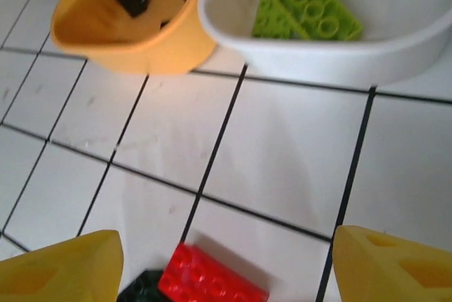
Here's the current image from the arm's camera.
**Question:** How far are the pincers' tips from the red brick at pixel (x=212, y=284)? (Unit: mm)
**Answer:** about 119 millimetres

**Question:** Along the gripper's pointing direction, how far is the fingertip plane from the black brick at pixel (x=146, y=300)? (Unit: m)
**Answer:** about 0.070 metres

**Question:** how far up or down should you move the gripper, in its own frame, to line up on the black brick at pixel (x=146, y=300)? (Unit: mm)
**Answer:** down: 123 millimetres

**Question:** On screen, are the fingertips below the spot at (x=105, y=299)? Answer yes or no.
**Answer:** no

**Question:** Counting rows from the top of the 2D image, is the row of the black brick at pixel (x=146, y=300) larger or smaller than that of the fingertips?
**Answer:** larger

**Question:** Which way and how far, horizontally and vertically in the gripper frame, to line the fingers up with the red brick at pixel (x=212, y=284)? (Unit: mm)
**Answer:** left: 6 millimetres and down: 100 millimetres

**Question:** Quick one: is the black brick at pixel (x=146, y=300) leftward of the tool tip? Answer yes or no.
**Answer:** yes

